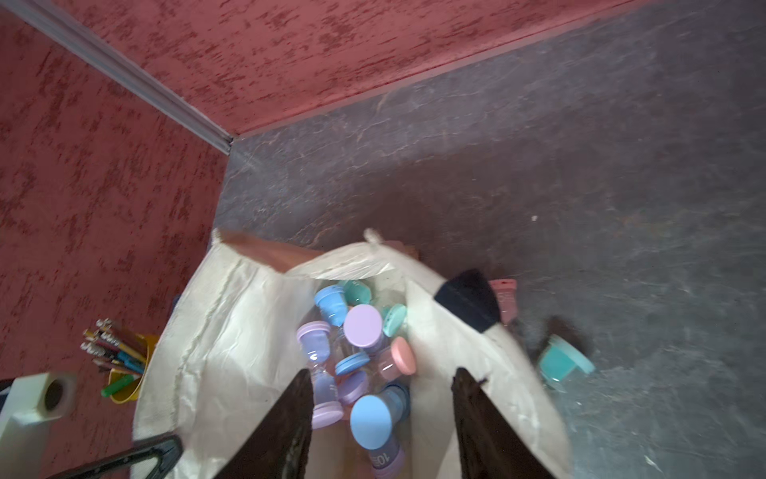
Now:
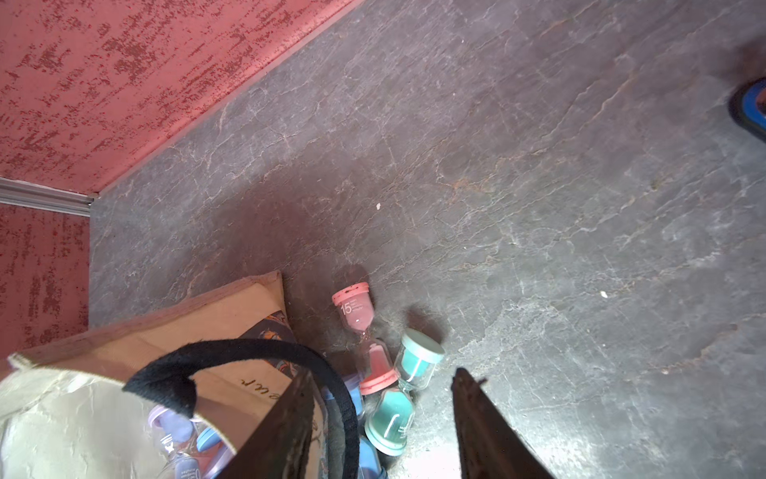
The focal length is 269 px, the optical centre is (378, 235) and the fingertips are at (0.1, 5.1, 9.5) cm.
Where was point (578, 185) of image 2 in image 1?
out of view
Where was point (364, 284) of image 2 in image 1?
[515, 281]
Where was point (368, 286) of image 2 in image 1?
[515, 285]
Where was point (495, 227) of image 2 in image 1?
[665, 270]
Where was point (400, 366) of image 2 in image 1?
[539, 367]
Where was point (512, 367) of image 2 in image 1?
[661, 404]
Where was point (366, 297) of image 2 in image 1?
[516, 294]
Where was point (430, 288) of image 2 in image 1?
[578, 306]
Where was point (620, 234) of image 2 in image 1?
out of view
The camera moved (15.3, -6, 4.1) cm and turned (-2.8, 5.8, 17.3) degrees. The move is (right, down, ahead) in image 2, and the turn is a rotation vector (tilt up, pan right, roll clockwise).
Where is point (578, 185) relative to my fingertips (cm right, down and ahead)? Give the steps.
Match in image 1: out of view, so can't triangulate
Depth ≈ 25.4 cm
Right of the camera ≈ 19.0 cm
Down from the camera ≈ -4.4 cm
Offset = (right, down, depth) - fingertips = (19.0, -4.4, 25.4) - (0.1, 5.1, 9.5) = (18.9, -9.5, 15.9) cm
Between the fingers? no
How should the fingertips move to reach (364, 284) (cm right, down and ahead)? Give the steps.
Match in image 1: (515, 281)
Lens distortion: small
Without the rotation = (515, 281) rotated by (2.8, -5.8, -17.3) degrees = (487, 229)
Shift in x = 487 - 364 = 123 px
Pixels from centre = 487 - 378 = 109 px
Depth = (focal length * move right - pixels from centre * move ahead) / shift = (269 * 15.3 - 109 * 4.1) / 123 = (4115.7 - 446.9) / 123 = 3668.8 / 123 = 29.8 cm
Right of the camera ≈ -1.5 cm
Down from the camera ≈ 5.0 cm
Offset = (right, down, depth) - fingertips = (-1.5, 5.0, 29.8) - (0.1, 5.1, 9.5) = (-1.6, -0.1, 20.3) cm
Between the fingers? no
